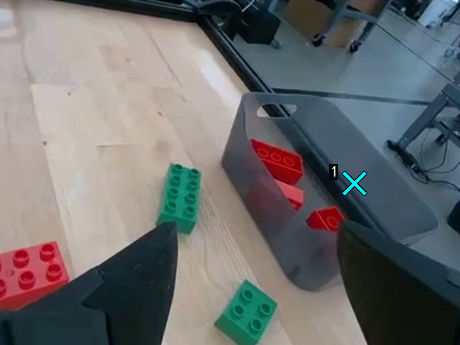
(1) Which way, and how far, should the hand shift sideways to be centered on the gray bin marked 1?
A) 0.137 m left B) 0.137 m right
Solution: B) 0.137 m right
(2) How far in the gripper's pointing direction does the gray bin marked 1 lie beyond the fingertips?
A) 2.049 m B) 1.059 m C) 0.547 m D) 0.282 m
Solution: D) 0.282 m
